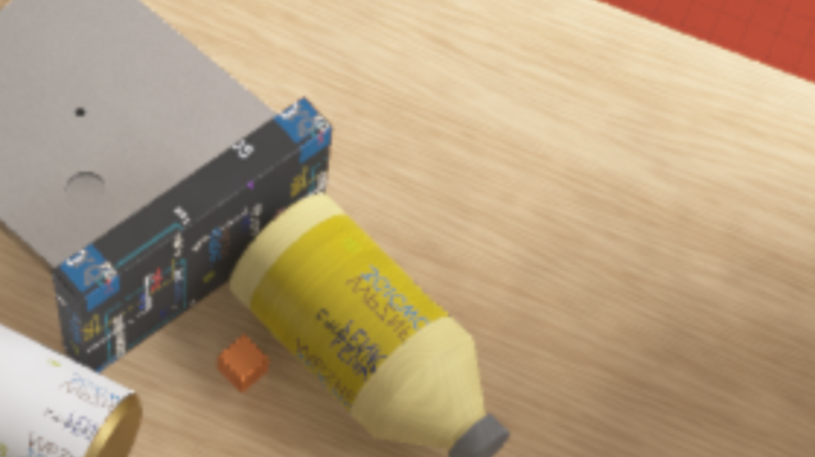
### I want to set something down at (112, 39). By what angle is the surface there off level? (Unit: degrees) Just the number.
0

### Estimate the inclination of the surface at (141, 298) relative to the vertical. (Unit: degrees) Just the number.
0

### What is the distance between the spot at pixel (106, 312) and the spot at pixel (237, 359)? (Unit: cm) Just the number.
8

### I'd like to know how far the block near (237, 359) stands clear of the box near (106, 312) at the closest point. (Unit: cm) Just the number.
3

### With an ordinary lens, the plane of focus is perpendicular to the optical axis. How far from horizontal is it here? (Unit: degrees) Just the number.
28

